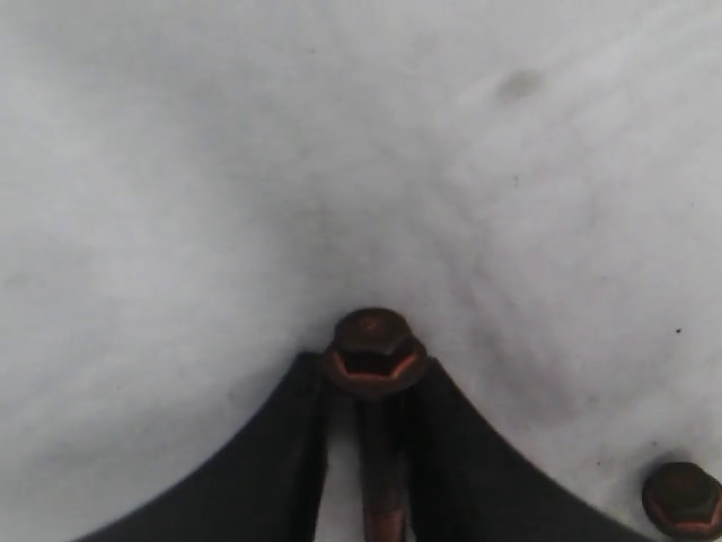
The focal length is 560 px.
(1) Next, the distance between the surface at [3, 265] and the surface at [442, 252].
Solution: Roughly 8.0 centimeters in a straight line.
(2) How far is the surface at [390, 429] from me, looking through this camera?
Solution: About 10.7 centimeters from the camera.
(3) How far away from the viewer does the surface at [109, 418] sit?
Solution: Close to 11.2 centimeters.
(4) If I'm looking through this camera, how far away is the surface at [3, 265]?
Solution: The surface at [3, 265] sits about 9.7 centimeters away.
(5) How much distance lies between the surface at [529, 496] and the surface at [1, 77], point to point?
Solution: It comes to 9.6 centimeters.
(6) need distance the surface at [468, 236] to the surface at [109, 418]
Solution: My estimate is 8.1 centimeters.
